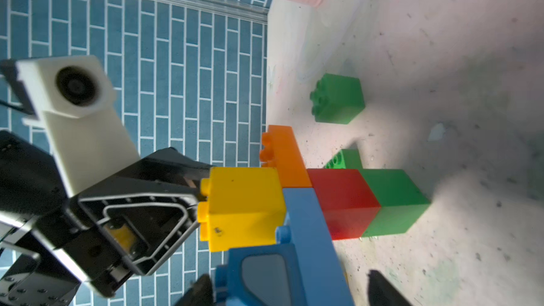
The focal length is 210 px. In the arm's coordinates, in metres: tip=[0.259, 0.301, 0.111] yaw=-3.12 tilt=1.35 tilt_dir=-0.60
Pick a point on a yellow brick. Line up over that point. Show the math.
Yellow brick: pixel (242, 212)
Going straight down, the gripper lands at: (449, 263)
Gap right in the image ≈ -0.007 m
Gap up in the image ≈ 0.028 m
Image right, in the arm's axes = (cos(yaw), sin(yaw)) = (cos(-3.12), sin(-3.12)) = (-1.000, -0.022)
Image up, in the arm's axes = (-sin(yaw), cos(yaw)) = (0.022, -1.000)
Move = gap right × image right + gap up × image up = -0.007 × (-1.000, -0.022) + 0.028 × (0.022, -1.000) = (0.008, -0.028) m
Target = tip + move = (0.259, 0.301) + (0.008, -0.028) = (0.267, 0.273) m
Distance to move = √(0.008² + (-0.028)²) = 0.029 m
Lined up before moving (within 0.02 m)? 0.029 ≥ 0.02, so no
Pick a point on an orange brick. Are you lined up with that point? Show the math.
Orange brick: pixel (281, 153)
Going straight down, the gripper lands at: (449, 263)
Gap right in the image ≈ -0.035 m
Gap up in the image ≈ 0.062 m
Image right, in the arm's axes = (cos(yaw), sin(yaw)) = (cos(-3.12), sin(-3.12)) = (-1.000, -0.022)
Image up, in the arm's axes = (-sin(yaw), cos(yaw)) = (0.022, -1.000)
Move = gap right × image right + gap up × image up = -0.035 × (-1.000, -0.022) + 0.062 × (0.022, -1.000) = (0.036, -0.061) m
Target = tip + move = (0.259, 0.301) + (0.036, -0.061) = (0.295, 0.240) m
Distance to move = √(0.036² + (-0.061)²) = 0.071 m
Lined up (within 0.02 m)? 0.071 ≥ 0.02, so no
